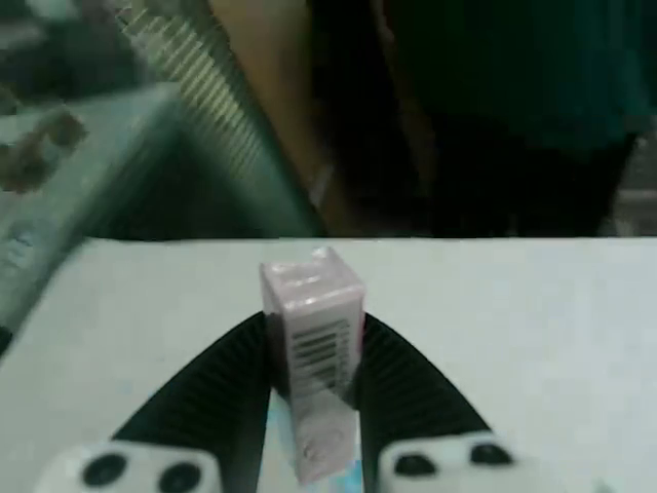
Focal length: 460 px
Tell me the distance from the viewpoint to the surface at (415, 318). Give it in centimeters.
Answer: 43.4
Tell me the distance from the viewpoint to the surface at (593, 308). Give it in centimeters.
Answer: 39.0
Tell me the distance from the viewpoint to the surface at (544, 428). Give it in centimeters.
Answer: 34.1
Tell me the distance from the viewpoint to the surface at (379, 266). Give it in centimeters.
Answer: 48.7
